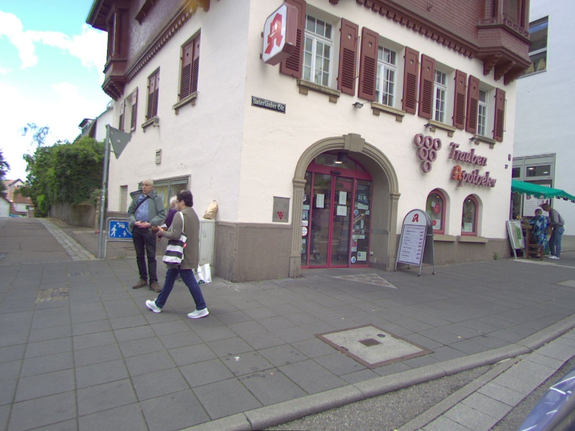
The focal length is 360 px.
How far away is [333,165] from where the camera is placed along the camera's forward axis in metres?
10.3

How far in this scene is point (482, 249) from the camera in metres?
10.7

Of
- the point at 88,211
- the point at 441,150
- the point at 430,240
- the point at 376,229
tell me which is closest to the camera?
the point at 430,240

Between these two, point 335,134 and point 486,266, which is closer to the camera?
point 335,134

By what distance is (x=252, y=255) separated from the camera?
259 inches

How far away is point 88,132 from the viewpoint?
3204 cm

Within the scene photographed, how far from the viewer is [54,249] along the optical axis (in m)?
9.75

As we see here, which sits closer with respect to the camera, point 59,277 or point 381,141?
point 59,277

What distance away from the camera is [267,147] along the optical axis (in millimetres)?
6797

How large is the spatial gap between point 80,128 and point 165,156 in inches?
1446

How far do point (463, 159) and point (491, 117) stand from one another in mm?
2115

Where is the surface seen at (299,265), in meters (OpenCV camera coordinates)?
(0.27, 1.06, 7.89)

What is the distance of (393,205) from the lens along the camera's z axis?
8.58 meters

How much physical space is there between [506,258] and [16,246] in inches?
565

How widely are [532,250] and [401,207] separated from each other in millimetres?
5791

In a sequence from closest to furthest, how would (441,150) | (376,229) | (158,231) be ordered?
(158,231) → (376,229) → (441,150)

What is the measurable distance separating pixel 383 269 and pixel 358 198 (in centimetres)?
178

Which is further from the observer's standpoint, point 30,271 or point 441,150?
point 441,150

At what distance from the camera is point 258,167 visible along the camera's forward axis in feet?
21.9

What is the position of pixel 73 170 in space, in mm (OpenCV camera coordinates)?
(-10231, -2057, 16713)

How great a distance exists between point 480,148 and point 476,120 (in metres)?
0.81

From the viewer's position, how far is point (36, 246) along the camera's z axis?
1002cm

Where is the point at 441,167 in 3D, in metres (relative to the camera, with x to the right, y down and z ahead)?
(4.09, -1.22, 9.62)
